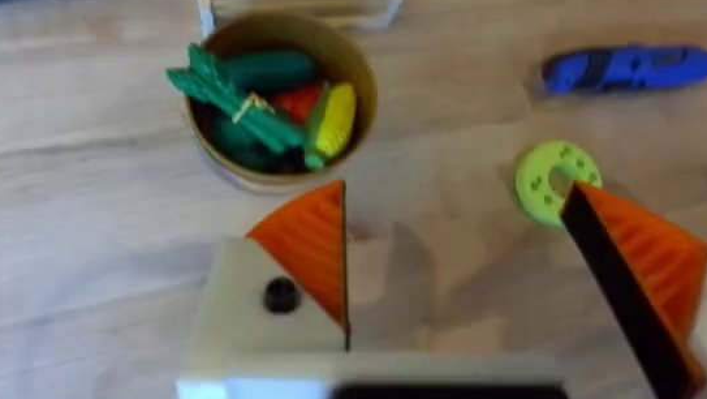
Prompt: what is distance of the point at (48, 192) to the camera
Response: roughly 38.9 cm

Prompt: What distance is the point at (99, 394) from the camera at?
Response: roughly 36.2 cm

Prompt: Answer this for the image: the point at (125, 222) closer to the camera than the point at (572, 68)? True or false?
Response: true

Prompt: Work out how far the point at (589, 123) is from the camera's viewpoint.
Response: roughly 52.1 cm

